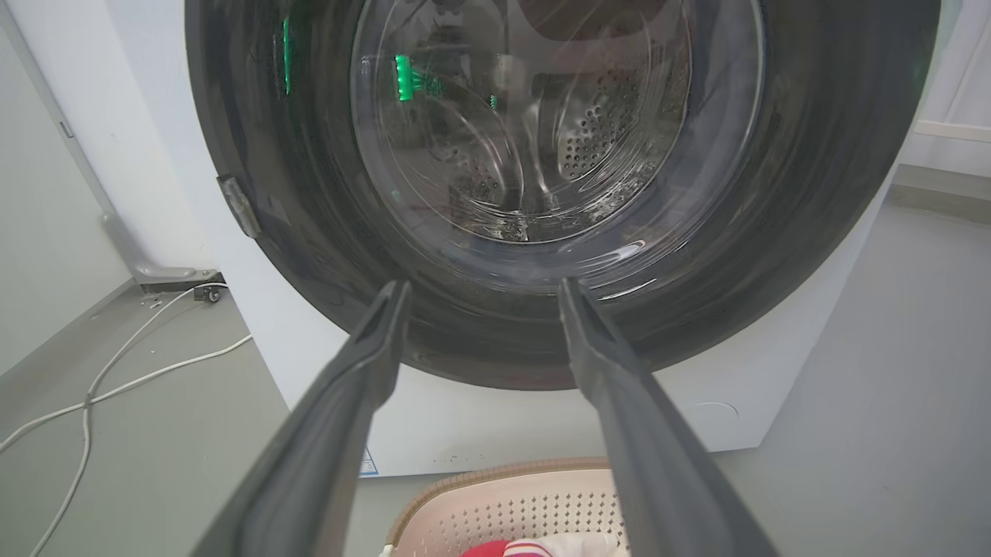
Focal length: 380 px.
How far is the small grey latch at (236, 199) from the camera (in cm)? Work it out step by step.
True span ≈ 4.7 cm
Endpoints: (225, 176), (255, 237)
Span in pixels = √((255 - 225)² + (237 - 176)²) = 68 px
Depth = focal length × true span / span in pixels = 380 × 4.7 / 68 = 26.3 cm
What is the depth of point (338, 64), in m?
0.256
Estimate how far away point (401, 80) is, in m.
0.285
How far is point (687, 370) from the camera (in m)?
0.423
